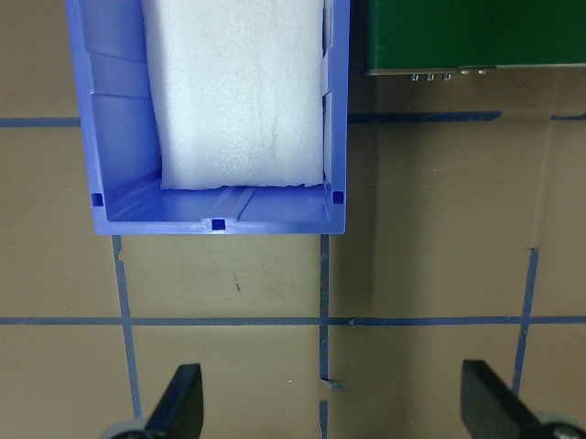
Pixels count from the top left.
<question>What depth would a depth sensor at the camera report for pixel (389, 169) (inches)?</question>
<answer>18.6 inches.</answer>
<question>Give me the depth of pixel (499, 163). (in inches)</question>
<answer>18.4 inches.</answer>
<question>farther from camera: pixel (445, 391) or pixel (543, 40)?</question>
<answer>Pixel (445, 391).</answer>
<question>Which of pixel (65, 400) or pixel (187, 370) is the shorter distance from the camera?</question>
<answer>Pixel (187, 370).</answer>
<question>Would you say pixel (164, 273) sits under 10 inches away from the camera?</question>
<answer>No.</answer>
<question>How far would I have to move to get from pixel (445, 391) to pixel (543, 40) in a straight line (inches)?</question>
<answer>16.7 inches.</answer>
